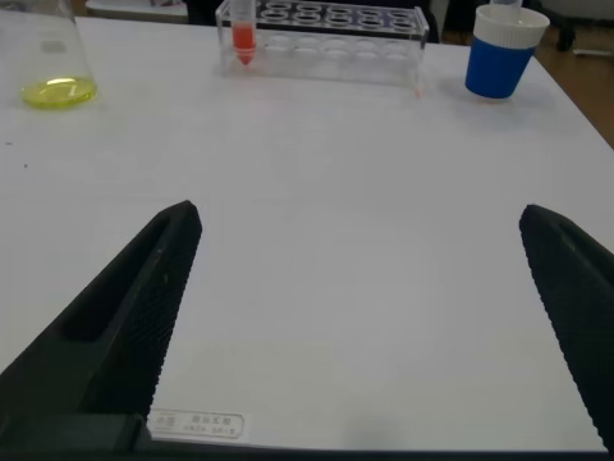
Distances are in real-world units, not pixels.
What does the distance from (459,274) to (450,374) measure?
0.265 feet

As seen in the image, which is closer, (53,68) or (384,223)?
(384,223)

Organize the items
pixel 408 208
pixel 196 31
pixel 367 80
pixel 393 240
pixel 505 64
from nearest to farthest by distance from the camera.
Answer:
pixel 393 240, pixel 408 208, pixel 505 64, pixel 367 80, pixel 196 31

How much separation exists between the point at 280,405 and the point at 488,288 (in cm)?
16.2

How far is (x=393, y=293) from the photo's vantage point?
0.912ft

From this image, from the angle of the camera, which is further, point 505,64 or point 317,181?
point 505,64

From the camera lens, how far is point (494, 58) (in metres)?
0.451

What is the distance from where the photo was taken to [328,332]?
0.256 meters

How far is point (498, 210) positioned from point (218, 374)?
0.848 feet

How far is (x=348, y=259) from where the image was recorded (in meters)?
0.300

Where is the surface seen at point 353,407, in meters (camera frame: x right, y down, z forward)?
(0.026, 0.096, 0.222)

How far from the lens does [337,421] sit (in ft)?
0.709

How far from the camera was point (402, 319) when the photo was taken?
26.4 centimetres

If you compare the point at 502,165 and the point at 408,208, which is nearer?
the point at 408,208

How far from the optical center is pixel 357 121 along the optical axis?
44.7 cm

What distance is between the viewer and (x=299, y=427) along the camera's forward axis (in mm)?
214

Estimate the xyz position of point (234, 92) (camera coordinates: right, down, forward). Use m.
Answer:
(-0.082, -0.158, 0.485)

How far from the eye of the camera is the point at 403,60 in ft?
1.799

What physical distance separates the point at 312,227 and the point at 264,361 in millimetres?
118

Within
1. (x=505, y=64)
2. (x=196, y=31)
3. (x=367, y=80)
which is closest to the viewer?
(x=505, y=64)

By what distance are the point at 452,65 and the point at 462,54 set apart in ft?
0.168

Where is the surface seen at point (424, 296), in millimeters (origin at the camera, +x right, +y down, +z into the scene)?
(80, 45, 277)
